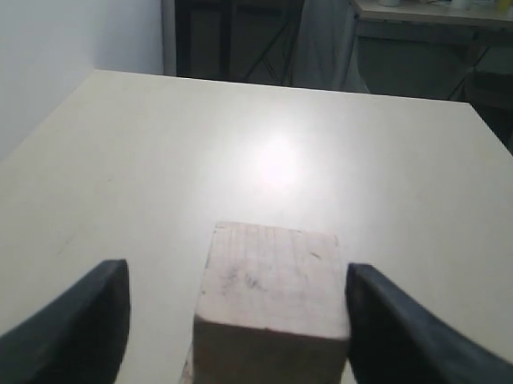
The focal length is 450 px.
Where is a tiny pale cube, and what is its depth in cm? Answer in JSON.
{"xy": [269, 300], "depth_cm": 11.1}
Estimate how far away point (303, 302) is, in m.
0.111
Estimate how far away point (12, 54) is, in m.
0.563
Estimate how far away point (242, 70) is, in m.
2.939
